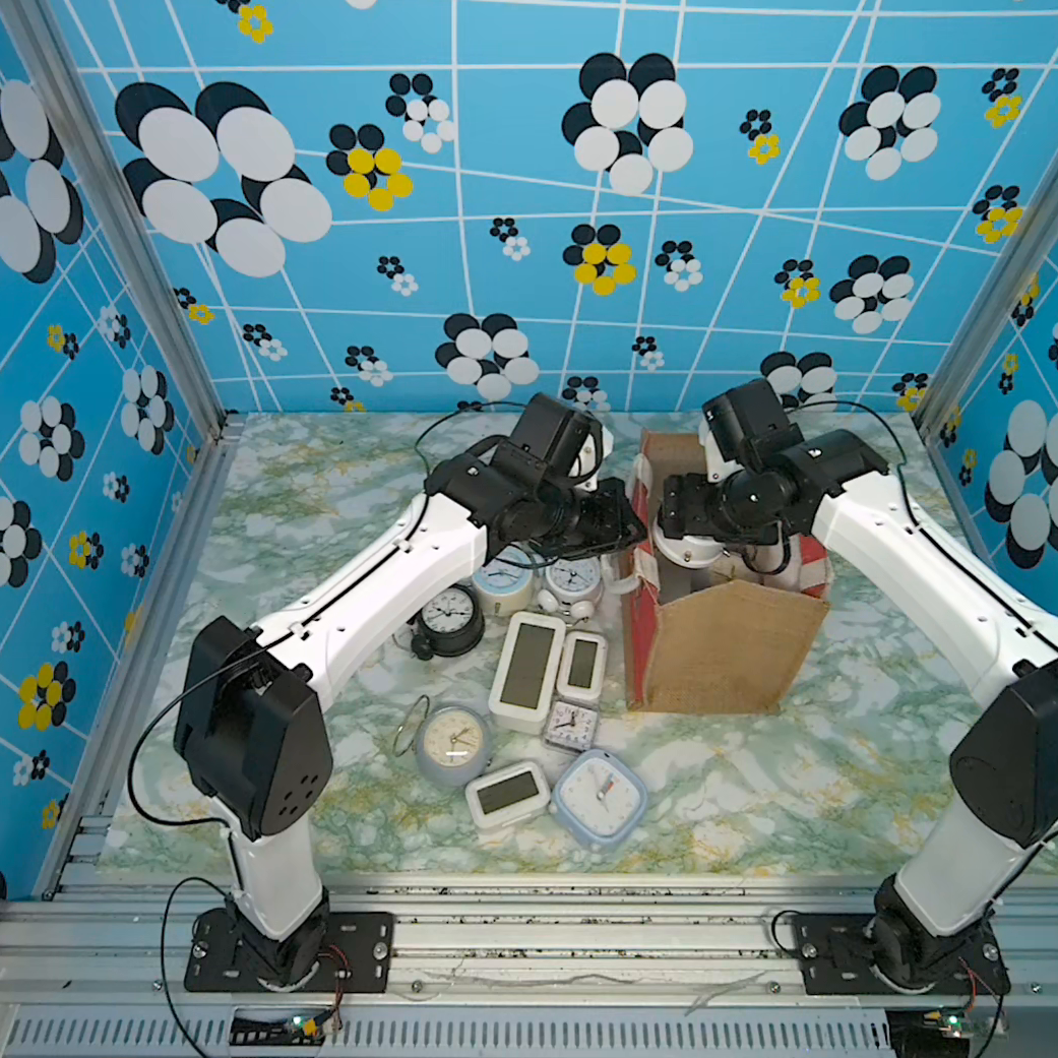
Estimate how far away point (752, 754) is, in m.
0.88
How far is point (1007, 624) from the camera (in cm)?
48.1
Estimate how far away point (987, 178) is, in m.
0.95
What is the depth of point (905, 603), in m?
0.54
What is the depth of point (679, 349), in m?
1.18
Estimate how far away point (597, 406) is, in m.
1.26
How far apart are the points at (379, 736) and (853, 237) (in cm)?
89.9
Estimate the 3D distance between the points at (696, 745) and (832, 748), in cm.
16.1
